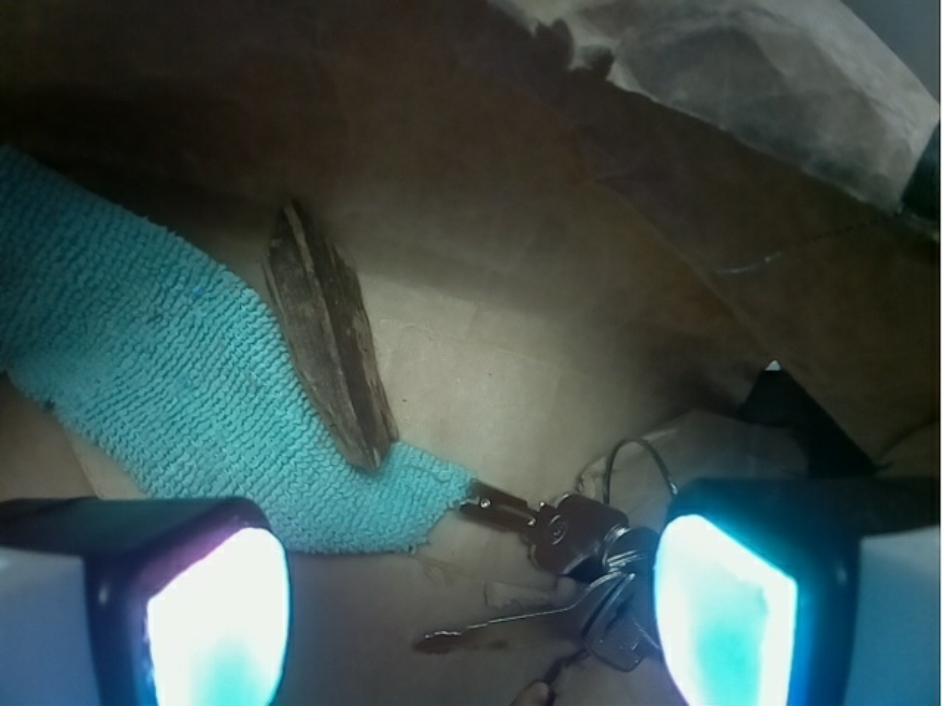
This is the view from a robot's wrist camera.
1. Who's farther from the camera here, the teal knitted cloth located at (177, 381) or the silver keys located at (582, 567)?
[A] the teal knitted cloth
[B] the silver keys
[B] the silver keys
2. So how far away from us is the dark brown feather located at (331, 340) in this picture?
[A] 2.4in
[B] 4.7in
[B] 4.7in
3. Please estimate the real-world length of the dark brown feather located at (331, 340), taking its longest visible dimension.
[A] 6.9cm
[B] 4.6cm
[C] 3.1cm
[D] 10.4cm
[A] 6.9cm
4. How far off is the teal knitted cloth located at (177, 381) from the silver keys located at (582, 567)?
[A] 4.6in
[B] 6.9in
[A] 4.6in
